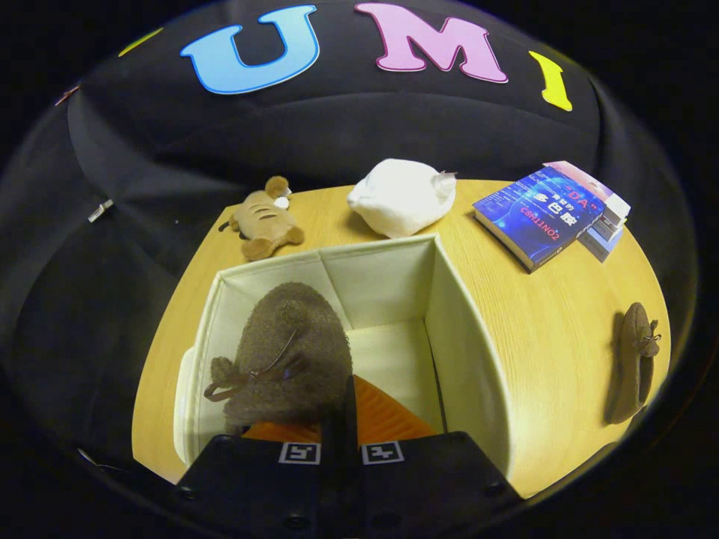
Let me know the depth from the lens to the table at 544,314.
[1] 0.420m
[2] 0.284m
2
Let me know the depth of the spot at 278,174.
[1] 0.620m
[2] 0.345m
1
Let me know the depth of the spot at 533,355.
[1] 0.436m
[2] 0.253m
2
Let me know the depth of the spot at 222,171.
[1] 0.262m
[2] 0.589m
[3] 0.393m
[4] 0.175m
2
